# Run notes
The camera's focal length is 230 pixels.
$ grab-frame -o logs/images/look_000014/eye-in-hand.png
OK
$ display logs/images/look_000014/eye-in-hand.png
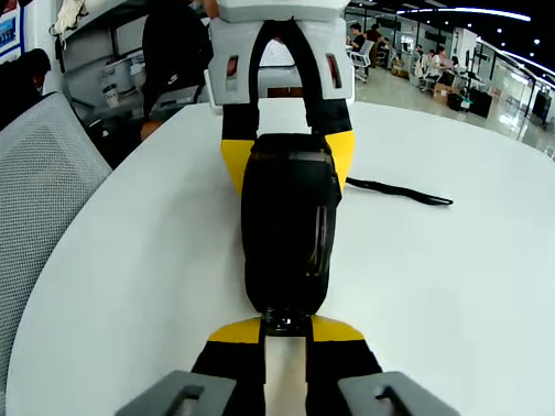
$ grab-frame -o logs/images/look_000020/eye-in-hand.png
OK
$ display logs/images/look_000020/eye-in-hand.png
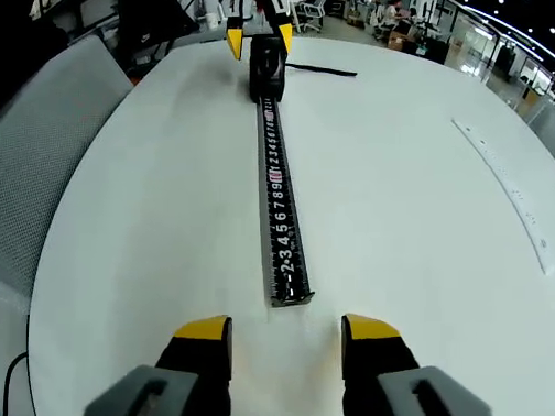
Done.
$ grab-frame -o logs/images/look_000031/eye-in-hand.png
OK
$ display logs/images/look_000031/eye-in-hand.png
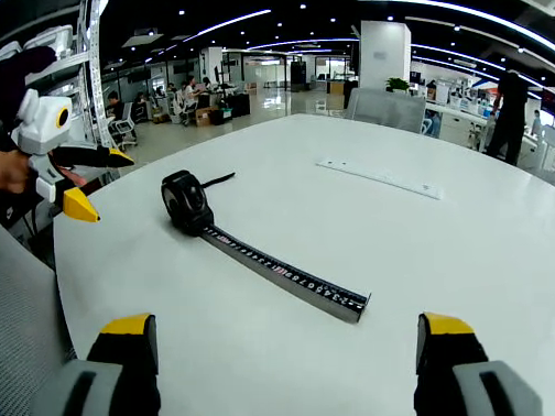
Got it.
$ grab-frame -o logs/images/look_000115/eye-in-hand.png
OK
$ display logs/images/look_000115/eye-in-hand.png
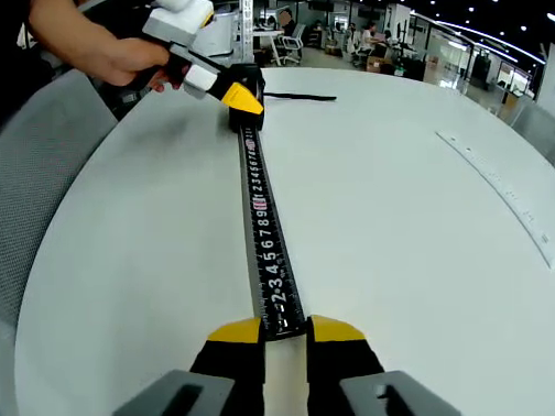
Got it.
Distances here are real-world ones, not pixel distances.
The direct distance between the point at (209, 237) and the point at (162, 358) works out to 97 mm.
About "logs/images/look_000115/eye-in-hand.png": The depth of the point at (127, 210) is 194 mm.
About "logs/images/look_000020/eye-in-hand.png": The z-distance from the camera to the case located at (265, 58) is 239 mm.
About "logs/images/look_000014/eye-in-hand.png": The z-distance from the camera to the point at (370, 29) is 4203 mm.
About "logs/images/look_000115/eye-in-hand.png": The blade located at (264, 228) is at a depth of 165 mm.
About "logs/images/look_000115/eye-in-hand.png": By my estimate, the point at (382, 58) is 3799 mm from the camera.
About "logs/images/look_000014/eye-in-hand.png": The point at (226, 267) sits 157 mm from the camera.
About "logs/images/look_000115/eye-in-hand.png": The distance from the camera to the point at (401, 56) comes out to 3707 mm.
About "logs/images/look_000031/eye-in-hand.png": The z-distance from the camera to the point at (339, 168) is 510 mm.
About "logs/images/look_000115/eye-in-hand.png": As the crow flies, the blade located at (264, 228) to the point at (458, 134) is 424 mm.
